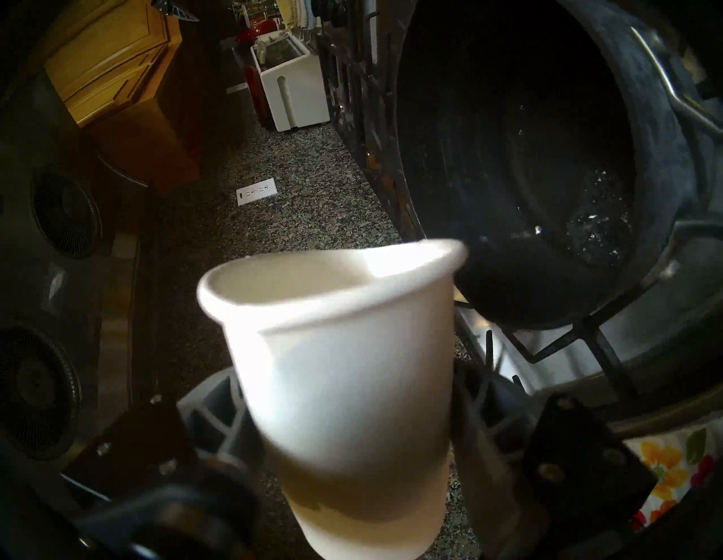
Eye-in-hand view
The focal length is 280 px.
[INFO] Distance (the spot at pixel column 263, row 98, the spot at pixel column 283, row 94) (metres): 0.07
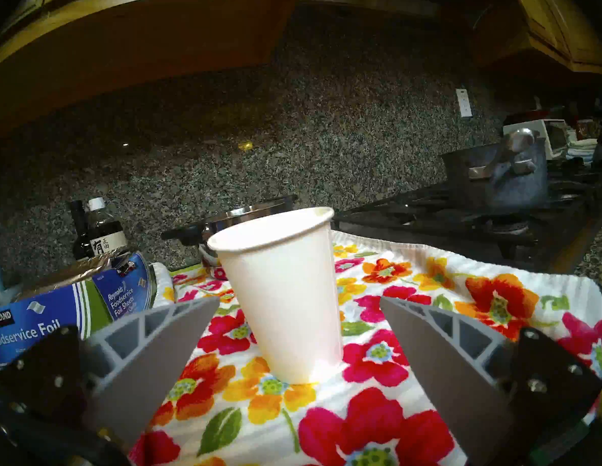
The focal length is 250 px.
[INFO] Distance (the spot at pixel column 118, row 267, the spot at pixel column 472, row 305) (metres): 0.38
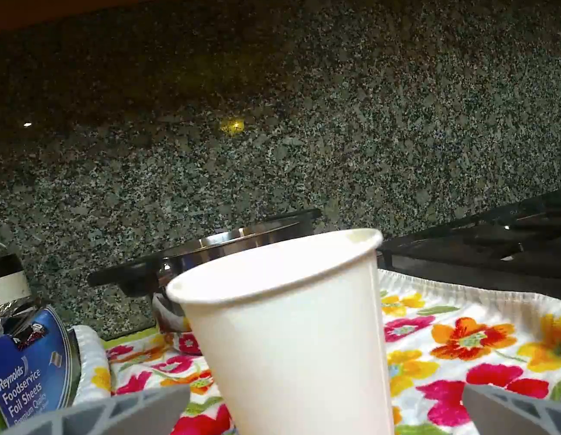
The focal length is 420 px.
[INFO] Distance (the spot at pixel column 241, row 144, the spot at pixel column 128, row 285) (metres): 0.33
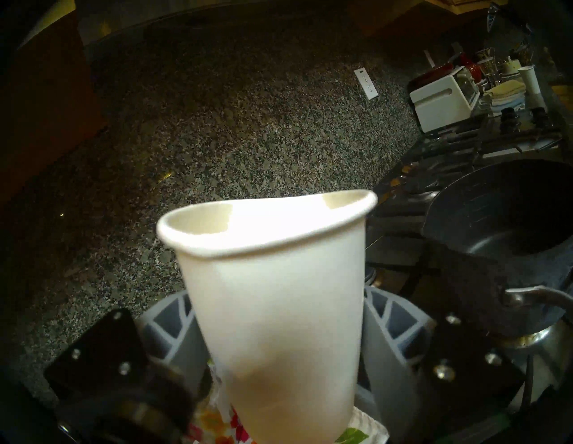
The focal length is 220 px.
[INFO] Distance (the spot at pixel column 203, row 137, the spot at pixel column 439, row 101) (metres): 0.90
